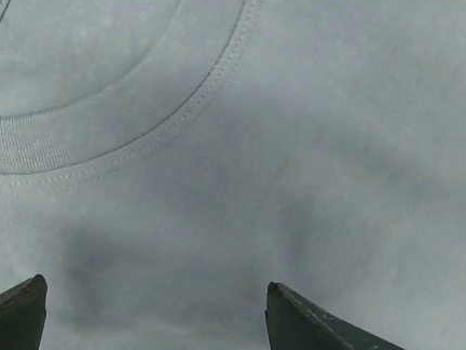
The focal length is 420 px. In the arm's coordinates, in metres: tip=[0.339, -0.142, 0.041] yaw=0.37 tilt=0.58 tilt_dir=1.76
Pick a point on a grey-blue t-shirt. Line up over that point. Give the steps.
Grey-blue t-shirt: pixel (172, 145)
Spot straight below the gripper: (150, 259)
Gap right in the picture ≈ 0.009 m
Gap up in the picture ≈ 0.047 m
Picture right, in the arm's axes = (cos(yaw), sin(yaw)) = (cos(0.37), sin(0.37)) = (0.932, 0.362)
Picture up, in the arm's axes = (-sin(yaw), cos(yaw)) = (-0.362, 0.932)
Move = gap right × picture right + gap up × picture up = 0.009 × (0.932, 0.362) + 0.047 × (-0.362, 0.932) = (-0.009, 0.047) m
Goal = tip + move = (0.339, -0.142) + (-0.009, 0.047) = (0.330, -0.095) m
Distance to move = √((-0.009)² + 0.047²) = 0.048 m
Lined up already (within 0.02 m)? 0.048 ≥ 0.02, so no
